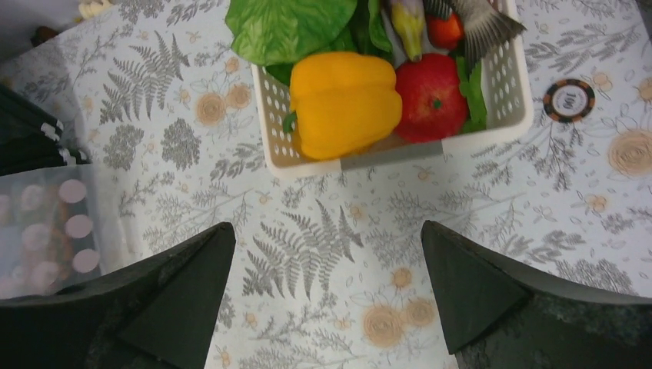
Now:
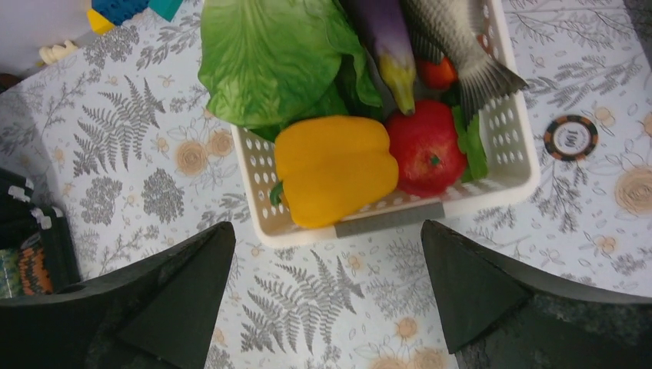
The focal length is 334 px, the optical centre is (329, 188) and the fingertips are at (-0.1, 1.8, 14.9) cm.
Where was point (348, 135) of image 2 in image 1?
[358, 68]
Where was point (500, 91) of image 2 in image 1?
[501, 39]
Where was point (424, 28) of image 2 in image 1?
out of view
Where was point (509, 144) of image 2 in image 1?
[508, 94]
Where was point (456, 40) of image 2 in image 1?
out of view
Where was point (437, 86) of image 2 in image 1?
[445, 44]
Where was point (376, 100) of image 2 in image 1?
[386, 45]
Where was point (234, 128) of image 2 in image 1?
[254, 68]
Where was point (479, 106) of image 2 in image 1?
[481, 55]
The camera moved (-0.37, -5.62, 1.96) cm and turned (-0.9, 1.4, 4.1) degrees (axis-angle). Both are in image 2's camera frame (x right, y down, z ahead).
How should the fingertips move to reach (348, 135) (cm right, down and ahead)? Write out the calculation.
Same point in image 1: (358, 68)
Lens distortion: small
Corrected for the turn = (358, 68) rotated by (0.9, -1.4, -4.1) degrees = (341, 61)
Disparity in y = 61 - 135 = -74 px
Pixels from centre = 61 - 188 = -127 px
Depth = (focal length * move down - pixels from centre * move ahead) / disparity = (334 * (-5.62) - (-127) * 1.96) / (-74) = (-1877.08 - (-248.92)) / (-74) = -1628.16 / (-74) = 22.0 cm
Right of the camera = (x - centre x) * depth / focal length = (348 - 329) * 22.0 / 334 = 1.3 cm
Down from the camera = (y - centre y) * depth / focal length = (135 - 188) * 22.0 / 334 = -3.5 cm
From the fingertips = (right, down, depth) - fingertips = (1.3, -3.5, 22.0) - (-0.1, 1.8, 14.9) = (1.4, -5.3, 7.1) cm
Would the fingertips close on that exact spot? no
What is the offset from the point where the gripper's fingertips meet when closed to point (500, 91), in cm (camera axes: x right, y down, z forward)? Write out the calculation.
Same point in image 1: (501, 39)
Lens distortion: small
Corrected for the turn = (501, 39) rotated by (0.9, -1.4, -4.1) degrees = (481, 23)
Disparity in y = 23 - 91 = -68 px
Pixels from centre = 23 - 188 = -165 px
Depth = (focal length * move down - pixels from centre * move ahead) / disparity = (334 * (-5.62) - (-165) * 1.96) / (-68) = (-1877.08 - (-323.4)) / (-68) = -1553.68 / (-68) = 22.8 cm
Right of the camera ≈ 11.8 cm
Down from the camera ≈ -6.7 cm
From the fingertips = (right, down, depth) - fingertips = (11.8, -6.7, 22.8) - (-0.1, 1.8, 14.9) = (11.9, -8.5, 7.9) cm
Would the fingertips close on that exact spot? no
